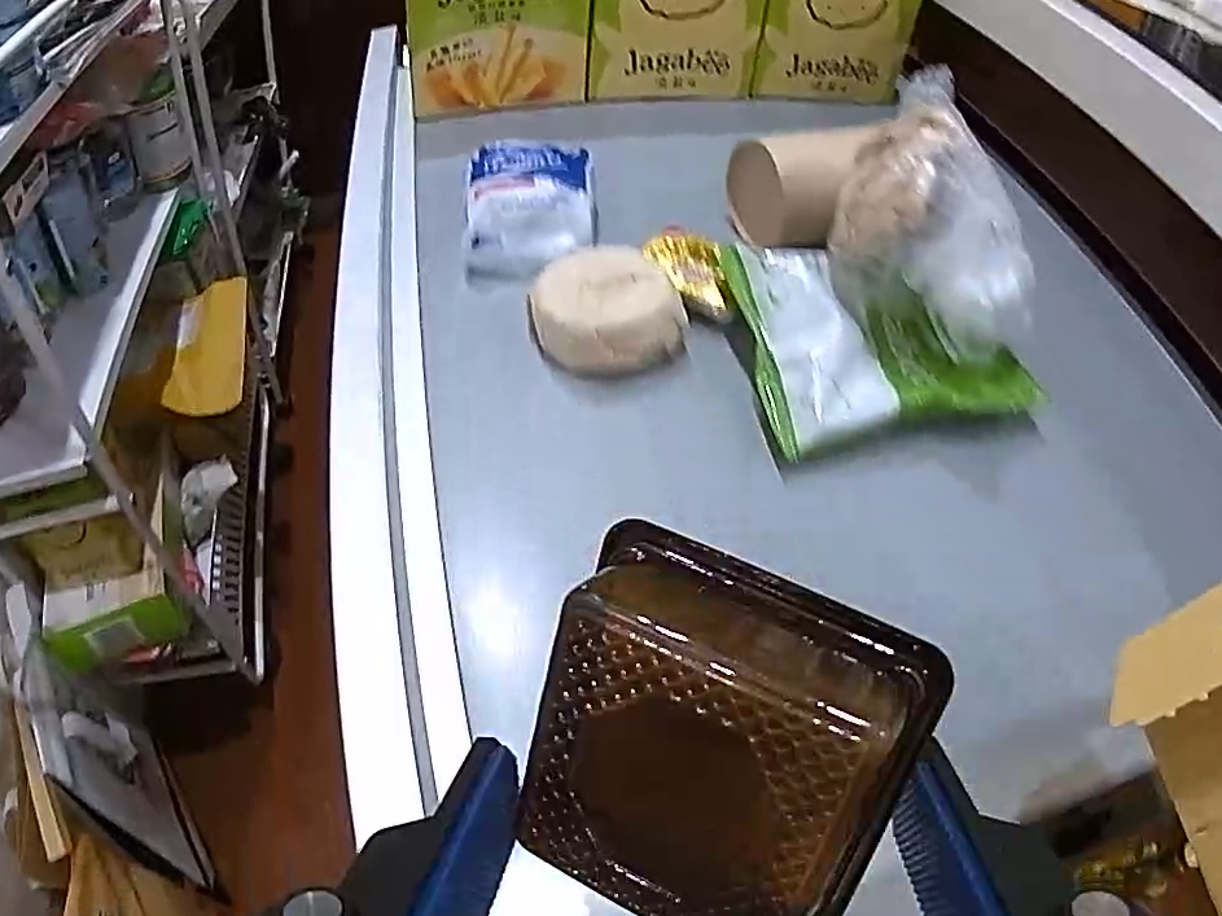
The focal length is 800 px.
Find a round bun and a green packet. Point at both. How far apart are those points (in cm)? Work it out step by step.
Round bun: pixel (607, 314), depth ≈ 26.8 cm
Green packet: pixel (866, 359), depth ≈ 28.1 cm
Difference in the image plane ≈ 9.4 cm
Depth difference = 28.1 - 26.8 = 1.3 cm
Total distance = sqrt(difference in the image plane^2 + depth difference^2) = sqrt(9.4^2 + 1.3^2) = 9.5 cm
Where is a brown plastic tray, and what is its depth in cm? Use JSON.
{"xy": [723, 767], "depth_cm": 9.7}
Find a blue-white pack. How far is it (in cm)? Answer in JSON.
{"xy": [529, 197], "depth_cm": 29.6}
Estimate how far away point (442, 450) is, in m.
0.259
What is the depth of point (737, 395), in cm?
28.8
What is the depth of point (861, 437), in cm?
28.4
